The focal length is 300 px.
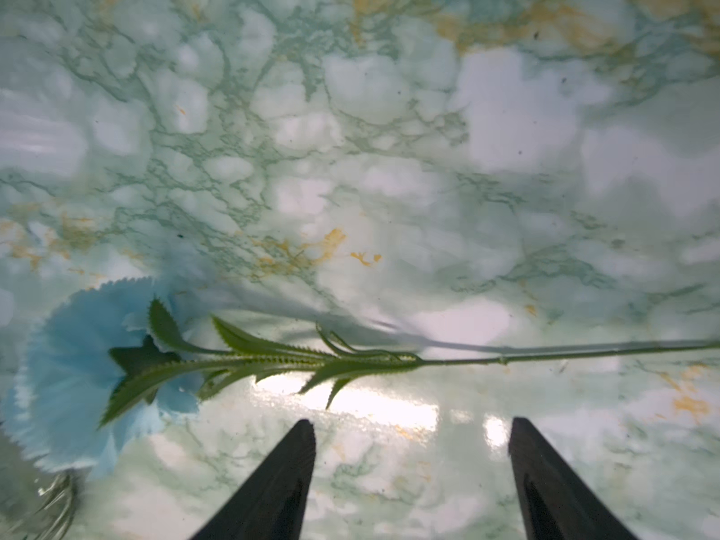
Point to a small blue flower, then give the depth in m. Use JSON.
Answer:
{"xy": [72, 375], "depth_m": 0.133}

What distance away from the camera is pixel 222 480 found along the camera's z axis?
0.590 feet

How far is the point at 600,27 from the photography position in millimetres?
92

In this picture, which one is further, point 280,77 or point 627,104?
point 280,77

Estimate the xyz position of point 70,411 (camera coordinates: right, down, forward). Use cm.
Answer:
(-10.7, 5.0, 13.2)

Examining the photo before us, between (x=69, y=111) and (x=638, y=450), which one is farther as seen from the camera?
(x=69, y=111)

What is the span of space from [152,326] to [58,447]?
0.152 ft

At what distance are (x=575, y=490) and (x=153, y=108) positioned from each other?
0.198 m

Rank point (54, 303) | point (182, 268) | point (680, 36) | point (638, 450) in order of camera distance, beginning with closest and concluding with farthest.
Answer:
point (680, 36), point (638, 450), point (182, 268), point (54, 303)

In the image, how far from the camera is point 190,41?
0.138 meters

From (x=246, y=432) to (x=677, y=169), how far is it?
21.9 centimetres

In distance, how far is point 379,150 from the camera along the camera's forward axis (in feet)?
0.401

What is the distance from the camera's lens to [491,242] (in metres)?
0.116

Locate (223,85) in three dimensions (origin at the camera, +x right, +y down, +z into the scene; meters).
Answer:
(-0.057, -0.073, 0.137)

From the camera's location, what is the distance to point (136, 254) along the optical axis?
0.546ft

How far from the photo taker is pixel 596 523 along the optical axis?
0.054 metres

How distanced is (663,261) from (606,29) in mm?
82

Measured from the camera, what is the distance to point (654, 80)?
9.0cm
